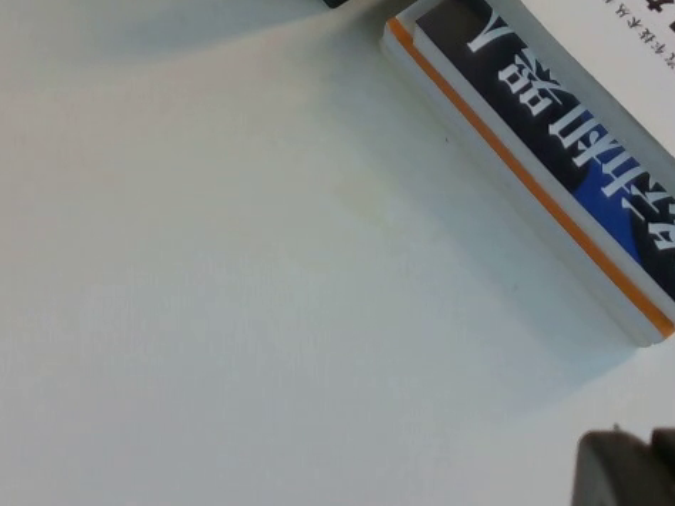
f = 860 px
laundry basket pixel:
No laundry basket visible.
the surface at column 220, row 224 depth:
41.8 centimetres.
pixel of the white book:
column 650, row 36
